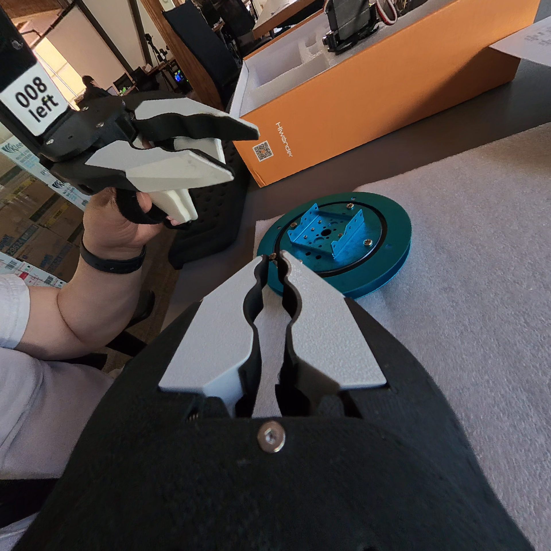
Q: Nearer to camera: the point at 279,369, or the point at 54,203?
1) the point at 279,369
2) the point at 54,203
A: 1)
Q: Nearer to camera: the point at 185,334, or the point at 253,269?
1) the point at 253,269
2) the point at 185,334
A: 2)
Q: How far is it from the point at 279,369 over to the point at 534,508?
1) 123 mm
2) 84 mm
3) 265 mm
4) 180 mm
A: 1)
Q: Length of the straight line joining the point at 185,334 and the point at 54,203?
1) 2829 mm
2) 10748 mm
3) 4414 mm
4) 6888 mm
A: 1)
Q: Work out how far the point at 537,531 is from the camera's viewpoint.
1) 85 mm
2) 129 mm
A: 1)
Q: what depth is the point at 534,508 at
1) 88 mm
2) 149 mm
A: 1)
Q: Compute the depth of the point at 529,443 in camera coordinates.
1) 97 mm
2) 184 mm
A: 1)
